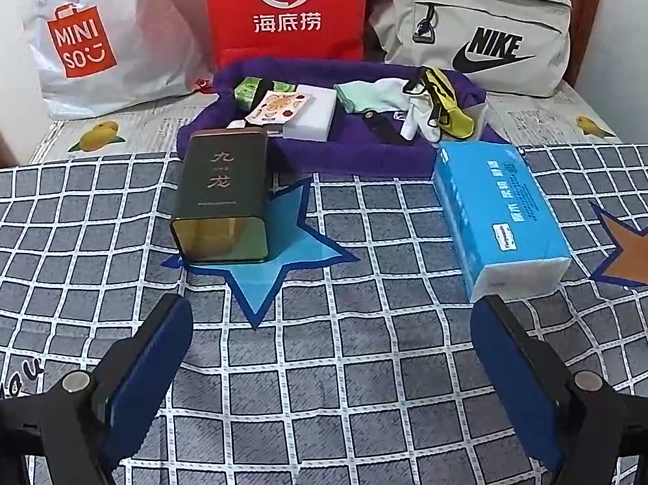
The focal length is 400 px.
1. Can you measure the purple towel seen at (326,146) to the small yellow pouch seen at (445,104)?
14.8 centimeters
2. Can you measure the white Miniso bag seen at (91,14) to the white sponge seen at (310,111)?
30.2 centimeters
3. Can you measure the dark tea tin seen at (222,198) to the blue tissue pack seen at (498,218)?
22.9 centimeters
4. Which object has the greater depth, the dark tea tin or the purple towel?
the purple towel
